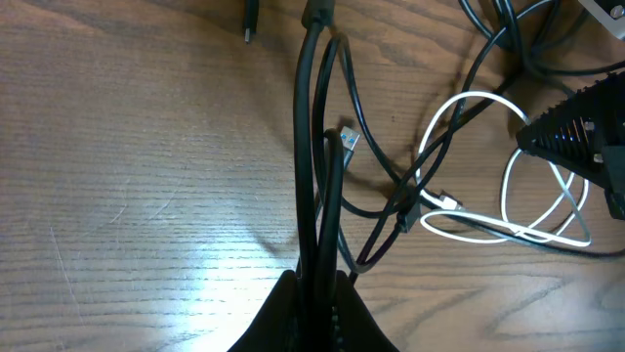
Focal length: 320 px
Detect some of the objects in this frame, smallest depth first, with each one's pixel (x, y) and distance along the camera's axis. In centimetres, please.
- black finned heatsink: [584, 134]; 19.8 cm
- black cable: [341, 39]; 20.2 cm
- black cable: [514, 30]; 23.4 cm
- black cable: [546, 26]; 24.4 cm
- black cable: [537, 48]; 24.8 cm

